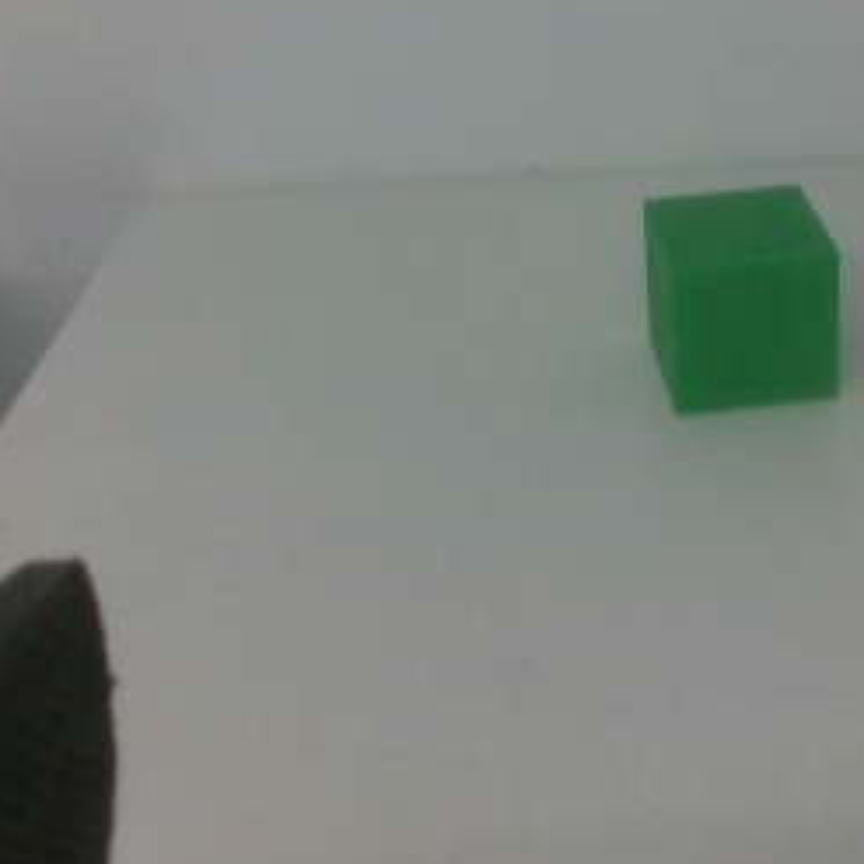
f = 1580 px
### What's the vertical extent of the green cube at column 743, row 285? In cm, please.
5.1

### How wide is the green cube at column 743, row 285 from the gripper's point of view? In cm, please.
5.5

